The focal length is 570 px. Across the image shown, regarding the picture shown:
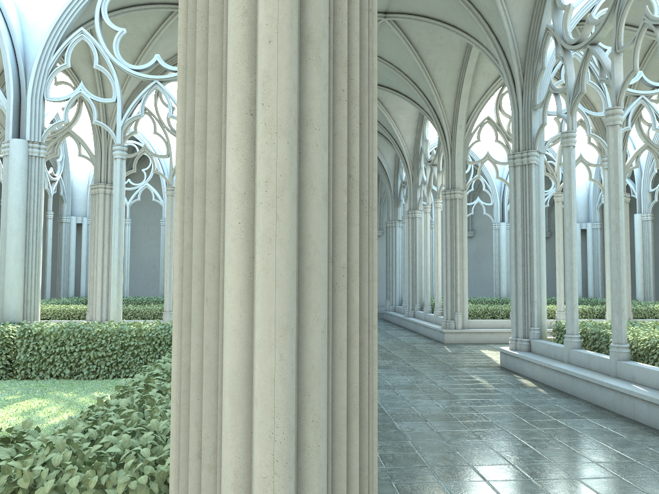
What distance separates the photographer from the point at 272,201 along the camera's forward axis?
66.7 inches

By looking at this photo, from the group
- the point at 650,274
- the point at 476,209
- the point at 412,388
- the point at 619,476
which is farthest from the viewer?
the point at 476,209

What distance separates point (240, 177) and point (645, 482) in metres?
4.67

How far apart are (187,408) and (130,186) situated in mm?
27113

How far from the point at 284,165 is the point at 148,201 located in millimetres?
26996

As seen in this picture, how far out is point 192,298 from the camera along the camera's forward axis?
6.15 feet

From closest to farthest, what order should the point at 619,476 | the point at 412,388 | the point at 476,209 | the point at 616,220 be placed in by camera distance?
the point at 619,476 < the point at 616,220 < the point at 412,388 < the point at 476,209

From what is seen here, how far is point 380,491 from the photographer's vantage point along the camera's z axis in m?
4.49

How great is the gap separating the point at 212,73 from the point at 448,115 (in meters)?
14.1

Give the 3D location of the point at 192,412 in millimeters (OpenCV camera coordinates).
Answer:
(-444, 538, 1854)

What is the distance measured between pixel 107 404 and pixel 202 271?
2065 millimetres

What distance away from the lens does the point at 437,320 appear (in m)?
16.7

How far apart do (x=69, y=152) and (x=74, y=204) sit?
2498 mm

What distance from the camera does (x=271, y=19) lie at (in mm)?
1724

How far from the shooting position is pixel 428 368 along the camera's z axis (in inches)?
420

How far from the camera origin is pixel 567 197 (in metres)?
9.15

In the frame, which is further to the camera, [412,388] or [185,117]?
[412,388]

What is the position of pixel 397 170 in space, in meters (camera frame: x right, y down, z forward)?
(2.75, -3.09, 23.10)

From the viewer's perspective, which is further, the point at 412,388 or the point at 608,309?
the point at 608,309

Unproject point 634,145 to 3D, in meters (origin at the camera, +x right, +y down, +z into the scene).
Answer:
(11.50, -3.83, 21.54)

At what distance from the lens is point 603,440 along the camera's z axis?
594 centimetres

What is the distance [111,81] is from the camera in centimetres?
1030
